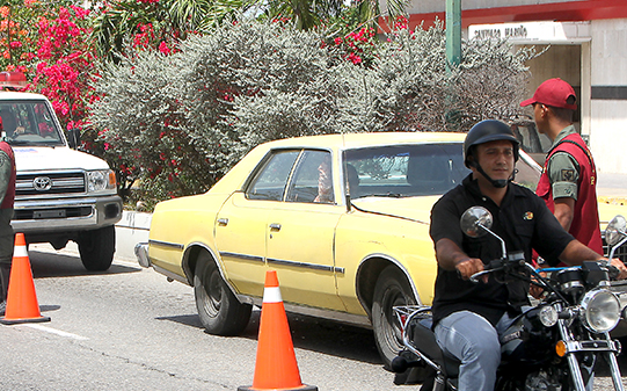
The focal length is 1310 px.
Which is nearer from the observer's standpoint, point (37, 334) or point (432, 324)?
point (432, 324)

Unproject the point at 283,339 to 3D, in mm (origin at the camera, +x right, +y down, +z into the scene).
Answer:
(-197, 940, 8571)

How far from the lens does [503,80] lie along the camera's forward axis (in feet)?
56.2

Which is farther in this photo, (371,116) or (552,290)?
(371,116)

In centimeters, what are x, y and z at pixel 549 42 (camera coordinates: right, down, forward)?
(538, -349, 3050)

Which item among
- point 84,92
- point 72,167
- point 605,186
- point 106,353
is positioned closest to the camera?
point 106,353

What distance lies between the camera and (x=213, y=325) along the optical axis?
11156 mm

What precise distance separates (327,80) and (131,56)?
5025 millimetres

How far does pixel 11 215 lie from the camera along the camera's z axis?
41.1ft

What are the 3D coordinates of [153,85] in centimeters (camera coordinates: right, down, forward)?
(-230, -158, 1881)

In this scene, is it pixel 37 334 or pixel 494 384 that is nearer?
pixel 494 384

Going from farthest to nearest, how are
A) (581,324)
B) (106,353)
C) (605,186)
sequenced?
(605,186)
(106,353)
(581,324)

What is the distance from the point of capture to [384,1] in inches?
850

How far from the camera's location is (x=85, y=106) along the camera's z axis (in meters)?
21.9

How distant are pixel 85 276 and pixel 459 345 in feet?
35.0

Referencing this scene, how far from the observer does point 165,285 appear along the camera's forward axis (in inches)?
577

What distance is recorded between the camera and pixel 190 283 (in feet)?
37.9

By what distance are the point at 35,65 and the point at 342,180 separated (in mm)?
14850

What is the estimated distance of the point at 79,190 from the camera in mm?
15458

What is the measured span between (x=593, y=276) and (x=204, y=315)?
6.39 metres

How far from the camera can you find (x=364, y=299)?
9.50 meters

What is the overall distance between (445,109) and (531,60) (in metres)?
17.1

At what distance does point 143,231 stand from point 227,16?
3.41 metres
